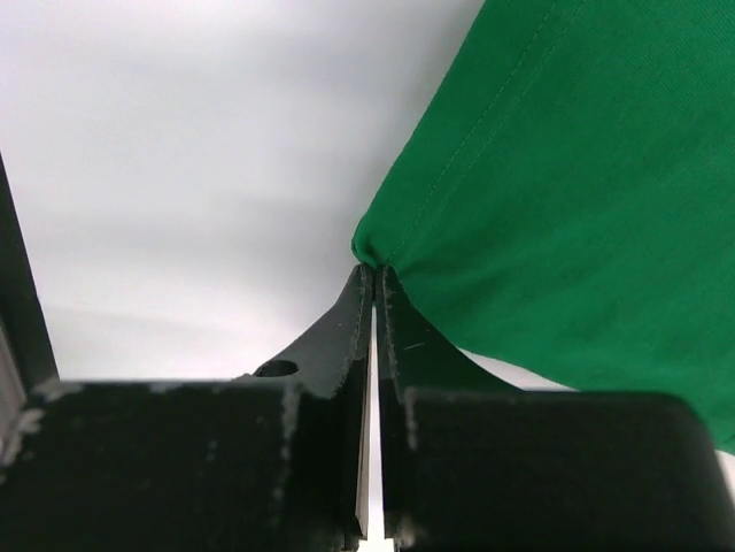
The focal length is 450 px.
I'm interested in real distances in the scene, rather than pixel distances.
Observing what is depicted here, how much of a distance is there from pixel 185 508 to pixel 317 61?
0.387 ft

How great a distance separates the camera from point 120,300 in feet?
0.509

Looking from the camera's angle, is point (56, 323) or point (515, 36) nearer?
point (515, 36)

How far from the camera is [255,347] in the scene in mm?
167

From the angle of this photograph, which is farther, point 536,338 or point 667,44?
point 536,338

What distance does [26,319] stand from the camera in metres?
0.162

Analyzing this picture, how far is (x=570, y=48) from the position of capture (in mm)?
119

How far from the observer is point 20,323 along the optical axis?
16.3 centimetres

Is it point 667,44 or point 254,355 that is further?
point 254,355

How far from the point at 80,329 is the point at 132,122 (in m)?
0.079

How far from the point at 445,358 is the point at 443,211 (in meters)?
0.069

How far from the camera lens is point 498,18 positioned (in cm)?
11.5

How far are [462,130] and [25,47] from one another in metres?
0.118

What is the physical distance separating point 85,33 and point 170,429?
0.415 feet

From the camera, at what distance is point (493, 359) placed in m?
0.182

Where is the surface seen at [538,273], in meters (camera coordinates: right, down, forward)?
(0.056, 0.006, 0.155)

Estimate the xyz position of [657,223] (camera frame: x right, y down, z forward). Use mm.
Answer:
(91, -10, 146)

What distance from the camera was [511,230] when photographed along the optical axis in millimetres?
145

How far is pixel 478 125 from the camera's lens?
129 mm

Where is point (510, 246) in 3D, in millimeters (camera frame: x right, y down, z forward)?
(44, -3, 148)
